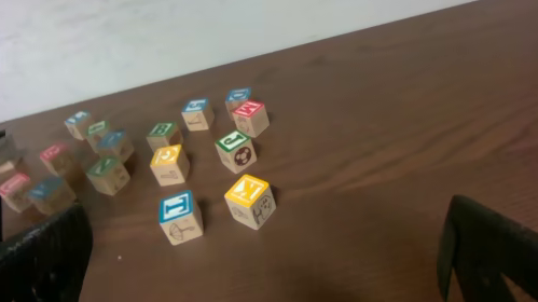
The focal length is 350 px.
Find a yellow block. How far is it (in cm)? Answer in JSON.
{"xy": [250, 187], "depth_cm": 30.3}
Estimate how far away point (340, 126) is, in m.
0.396
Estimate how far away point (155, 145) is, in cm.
42.0
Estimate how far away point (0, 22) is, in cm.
56.4
